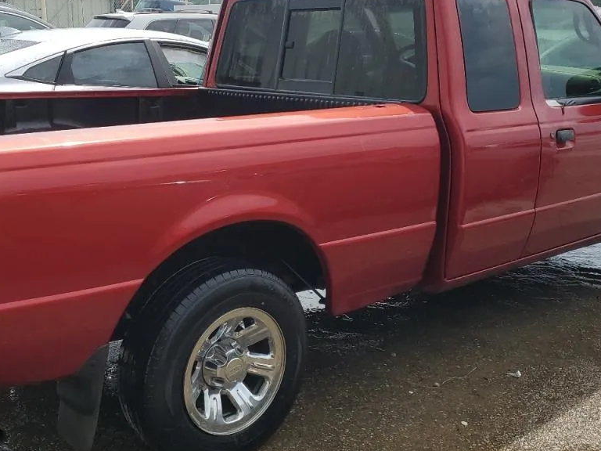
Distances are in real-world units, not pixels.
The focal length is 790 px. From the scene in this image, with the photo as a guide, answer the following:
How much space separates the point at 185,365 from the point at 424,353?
1874 millimetres

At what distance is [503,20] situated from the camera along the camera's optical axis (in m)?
4.08

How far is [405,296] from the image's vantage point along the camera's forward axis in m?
5.33

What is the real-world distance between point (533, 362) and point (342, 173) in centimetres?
182

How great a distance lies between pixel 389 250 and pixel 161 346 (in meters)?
1.20

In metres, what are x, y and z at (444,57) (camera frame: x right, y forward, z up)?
(0.67, 3.73, 0.79)

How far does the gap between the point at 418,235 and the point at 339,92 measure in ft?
3.05

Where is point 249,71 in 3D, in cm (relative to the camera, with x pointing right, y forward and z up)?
(-31, 465, 91)

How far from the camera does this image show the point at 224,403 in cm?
325

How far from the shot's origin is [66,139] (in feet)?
8.32

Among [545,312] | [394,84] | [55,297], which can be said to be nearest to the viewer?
[55,297]

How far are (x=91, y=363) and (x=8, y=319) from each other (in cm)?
42

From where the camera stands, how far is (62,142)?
251 centimetres

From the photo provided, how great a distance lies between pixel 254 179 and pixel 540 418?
1845 mm

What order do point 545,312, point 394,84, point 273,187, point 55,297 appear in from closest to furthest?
1. point 55,297
2. point 273,187
3. point 394,84
4. point 545,312

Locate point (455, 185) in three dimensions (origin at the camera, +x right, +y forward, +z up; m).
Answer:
(0.72, 3.72, 0.19)

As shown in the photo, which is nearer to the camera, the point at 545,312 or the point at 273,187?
the point at 273,187

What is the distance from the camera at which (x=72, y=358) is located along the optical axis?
106 inches

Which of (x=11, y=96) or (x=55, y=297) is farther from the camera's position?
(x=11, y=96)

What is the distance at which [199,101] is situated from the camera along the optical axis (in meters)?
4.92

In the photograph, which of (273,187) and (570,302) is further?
(570,302)

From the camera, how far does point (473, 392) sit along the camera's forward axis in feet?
13.1

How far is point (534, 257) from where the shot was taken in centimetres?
447
